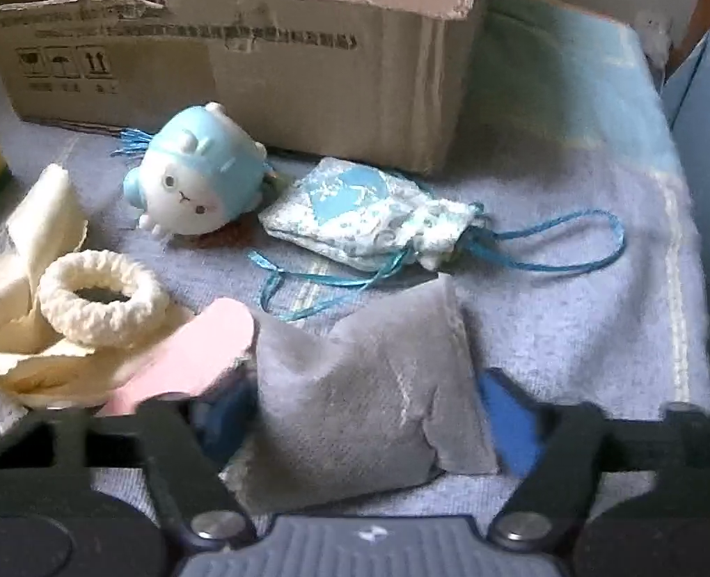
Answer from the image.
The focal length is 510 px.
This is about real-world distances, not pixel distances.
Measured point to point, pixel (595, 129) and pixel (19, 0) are 13.1 in apart.
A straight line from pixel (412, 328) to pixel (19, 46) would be 9.4 in long.
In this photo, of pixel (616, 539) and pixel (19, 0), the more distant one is pixel (19, 0).
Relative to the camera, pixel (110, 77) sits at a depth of 8.2 in.
